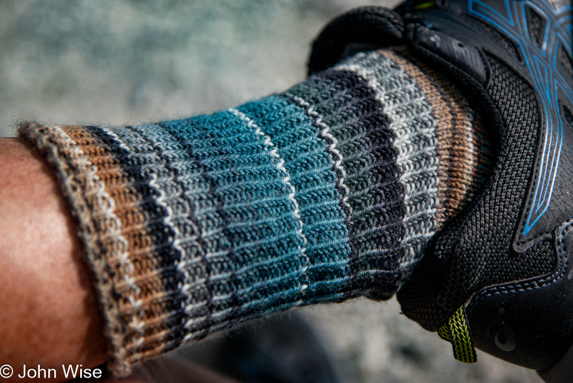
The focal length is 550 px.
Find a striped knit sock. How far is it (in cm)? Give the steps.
Pixel: (265, 199)
Endpoints: (88, 254), (482, 134)
Size in the image = √((482 − 88)² + (254 − 134)²) = 412 px
Real size ≈ 15.0 cm
Distance from the camera = focal length × real size ÷ size in the image = 550 × 15.0 ÷ 412 = 20.0 cm
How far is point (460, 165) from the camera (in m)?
0.223
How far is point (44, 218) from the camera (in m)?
0.175
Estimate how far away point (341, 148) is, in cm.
21.3
